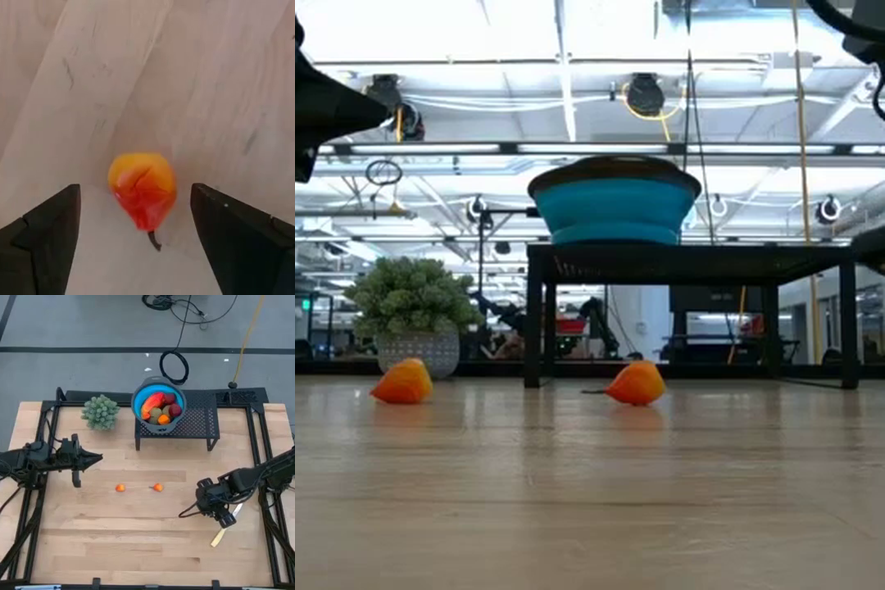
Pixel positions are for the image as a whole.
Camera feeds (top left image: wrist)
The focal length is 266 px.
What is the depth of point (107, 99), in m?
0.131
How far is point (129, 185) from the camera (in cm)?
11.0
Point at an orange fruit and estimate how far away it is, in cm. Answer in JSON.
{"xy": [143, 187], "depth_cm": 10.9}
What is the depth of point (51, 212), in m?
0.077
